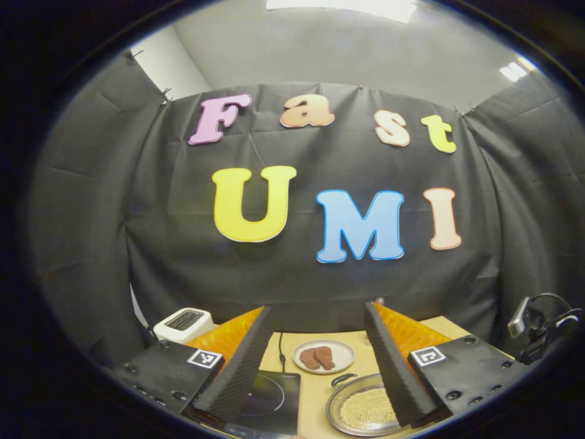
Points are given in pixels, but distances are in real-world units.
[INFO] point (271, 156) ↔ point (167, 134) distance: 26.4 in.
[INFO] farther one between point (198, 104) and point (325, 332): Point (198, 104).
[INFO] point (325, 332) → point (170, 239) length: 33.4 in.
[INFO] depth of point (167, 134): 32.8 in.
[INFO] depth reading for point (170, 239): 30.9 in.
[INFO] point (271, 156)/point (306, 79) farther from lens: Point (306, 79).
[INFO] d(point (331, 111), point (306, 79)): 52.7 in.
